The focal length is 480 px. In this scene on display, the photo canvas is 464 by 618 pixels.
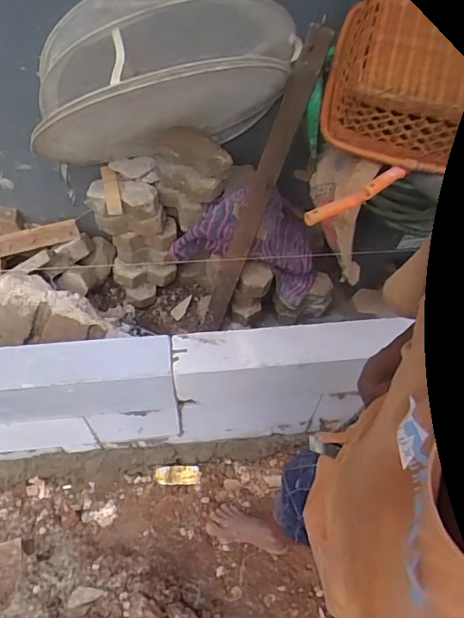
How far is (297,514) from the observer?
2.799 feet

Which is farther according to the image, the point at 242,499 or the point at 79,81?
the point at 242,499

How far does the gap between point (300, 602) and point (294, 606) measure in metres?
0.021

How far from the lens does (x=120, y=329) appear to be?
1.445 m

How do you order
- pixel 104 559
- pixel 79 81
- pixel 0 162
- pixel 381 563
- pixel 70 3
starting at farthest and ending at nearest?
pixel 0 162 → pixel 104 559 → pixel 70 3 → pixel 79 81 → pixel 381 563

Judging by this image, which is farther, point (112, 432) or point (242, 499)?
point (242, 499)

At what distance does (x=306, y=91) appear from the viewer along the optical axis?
45.88 inches

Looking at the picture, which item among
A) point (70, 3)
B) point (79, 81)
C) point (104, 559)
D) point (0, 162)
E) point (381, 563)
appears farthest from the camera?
point (0, 162)

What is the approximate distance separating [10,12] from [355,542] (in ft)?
4.330

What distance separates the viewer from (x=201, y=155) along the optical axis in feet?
4.510

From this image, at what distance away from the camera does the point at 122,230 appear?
1490mm

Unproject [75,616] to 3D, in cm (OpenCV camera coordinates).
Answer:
(-37.2, 73.0, 113.4)

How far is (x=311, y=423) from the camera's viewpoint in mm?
1488

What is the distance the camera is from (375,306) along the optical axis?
174.3cm

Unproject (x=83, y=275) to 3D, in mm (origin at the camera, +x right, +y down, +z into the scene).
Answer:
(-487, -109, 1572)

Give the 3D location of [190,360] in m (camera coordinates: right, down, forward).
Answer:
(-0.094, 0.118, 1.082)

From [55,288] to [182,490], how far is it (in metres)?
0.736

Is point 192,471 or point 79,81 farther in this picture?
point 192,471

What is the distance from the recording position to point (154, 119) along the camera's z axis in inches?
52.03

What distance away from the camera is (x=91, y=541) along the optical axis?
1.397 meters

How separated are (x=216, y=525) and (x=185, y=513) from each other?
0.109 meters

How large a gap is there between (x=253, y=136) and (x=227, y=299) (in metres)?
0.521

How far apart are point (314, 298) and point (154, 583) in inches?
39.20
